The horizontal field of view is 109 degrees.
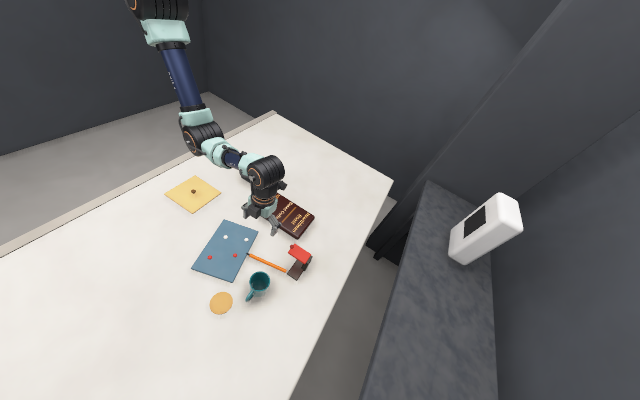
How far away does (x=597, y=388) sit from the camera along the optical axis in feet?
2.150

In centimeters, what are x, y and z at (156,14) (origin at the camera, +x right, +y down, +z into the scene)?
(-39.2, -44.4, 54.9)

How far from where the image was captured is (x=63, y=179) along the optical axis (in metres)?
1.662

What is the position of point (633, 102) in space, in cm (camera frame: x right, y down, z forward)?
(116.6, -36.3, 85.2)

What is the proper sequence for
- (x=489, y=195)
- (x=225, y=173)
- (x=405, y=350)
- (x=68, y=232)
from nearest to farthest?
(x=405, y=350) → (x=68, y=232) → (x=225, y=173) → (x=489, y=195)

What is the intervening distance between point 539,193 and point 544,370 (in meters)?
0.945

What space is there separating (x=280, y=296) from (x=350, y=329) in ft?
3.022

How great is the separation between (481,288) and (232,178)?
4.065ft

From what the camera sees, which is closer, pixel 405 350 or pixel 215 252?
pixel 405 350

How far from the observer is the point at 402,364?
692 mm

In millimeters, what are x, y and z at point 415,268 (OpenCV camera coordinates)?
(391, 280, 938)

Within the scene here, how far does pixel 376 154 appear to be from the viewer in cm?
232.3

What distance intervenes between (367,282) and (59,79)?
9.078ft

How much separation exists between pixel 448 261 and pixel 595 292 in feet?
1.462

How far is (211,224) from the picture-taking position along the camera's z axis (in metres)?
0.968

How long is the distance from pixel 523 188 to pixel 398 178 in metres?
1.214

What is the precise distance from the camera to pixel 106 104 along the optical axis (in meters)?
2.032

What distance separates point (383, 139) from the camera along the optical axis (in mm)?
2199

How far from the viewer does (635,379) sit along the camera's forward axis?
60.0 cm

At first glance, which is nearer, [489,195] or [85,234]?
[85,234]

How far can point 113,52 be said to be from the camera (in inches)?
74.03

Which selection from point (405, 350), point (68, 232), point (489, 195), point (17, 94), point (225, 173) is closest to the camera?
point (405, 350)
